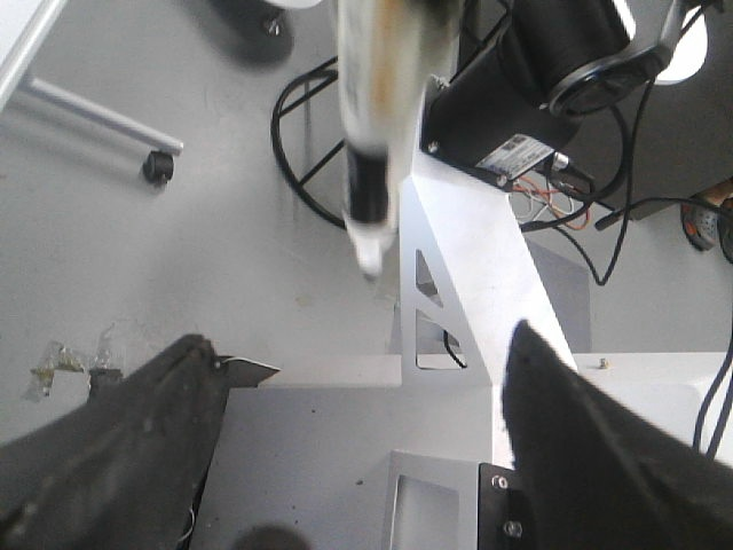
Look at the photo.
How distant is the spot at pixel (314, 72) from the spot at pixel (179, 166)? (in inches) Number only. 19.6
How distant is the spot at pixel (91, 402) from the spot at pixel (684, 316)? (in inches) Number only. 87.5
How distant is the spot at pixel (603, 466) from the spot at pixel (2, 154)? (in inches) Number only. 46.6
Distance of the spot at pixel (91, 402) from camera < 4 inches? Yes
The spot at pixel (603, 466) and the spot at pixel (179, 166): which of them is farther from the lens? spot at pixel (179, 166)
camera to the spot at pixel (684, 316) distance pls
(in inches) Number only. 77.8
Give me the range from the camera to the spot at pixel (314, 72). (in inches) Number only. 59.3
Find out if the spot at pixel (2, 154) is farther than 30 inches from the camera Yes
